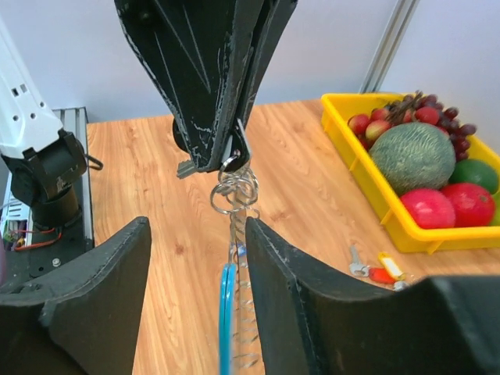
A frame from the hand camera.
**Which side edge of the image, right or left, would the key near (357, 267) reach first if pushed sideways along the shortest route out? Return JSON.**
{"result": "right"}

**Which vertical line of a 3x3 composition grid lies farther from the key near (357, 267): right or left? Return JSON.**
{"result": "left"}

